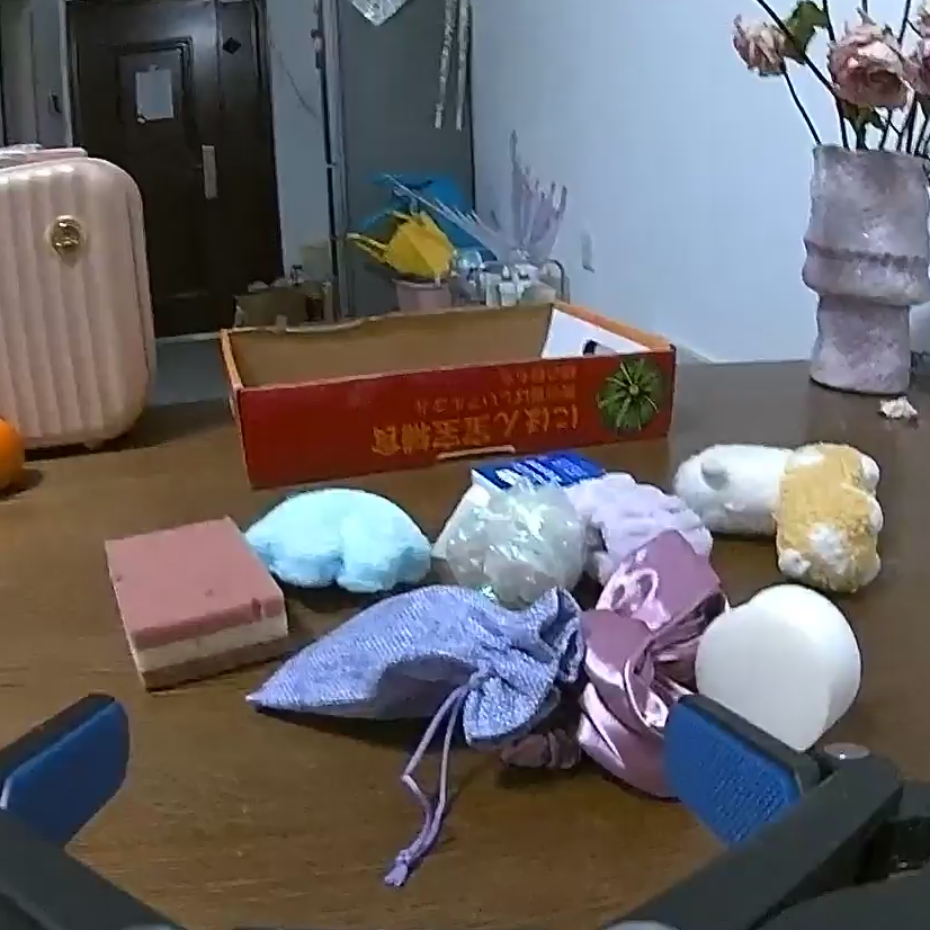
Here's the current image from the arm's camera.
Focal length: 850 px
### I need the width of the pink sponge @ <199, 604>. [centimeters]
about 7.0 cm

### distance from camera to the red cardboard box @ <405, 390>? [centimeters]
about 56.8 cm

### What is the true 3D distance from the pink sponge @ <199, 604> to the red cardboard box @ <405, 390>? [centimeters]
about 25.4 cm

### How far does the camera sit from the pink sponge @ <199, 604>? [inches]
about 14.3 in

